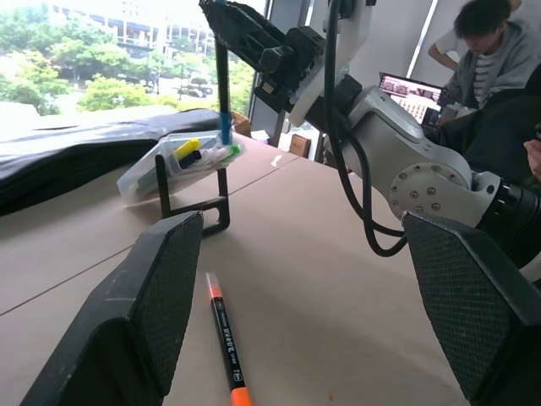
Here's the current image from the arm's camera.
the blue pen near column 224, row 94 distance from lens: 27.0 cm
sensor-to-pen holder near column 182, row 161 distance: 29.6 cm
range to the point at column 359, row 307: 31.1 cm
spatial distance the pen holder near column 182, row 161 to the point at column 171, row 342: 24.0 cm
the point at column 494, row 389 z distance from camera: 6.3 cm
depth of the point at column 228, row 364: 22.3 cm
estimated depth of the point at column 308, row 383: 23.0 cm
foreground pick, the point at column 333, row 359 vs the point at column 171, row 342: The point at column 171, row 342
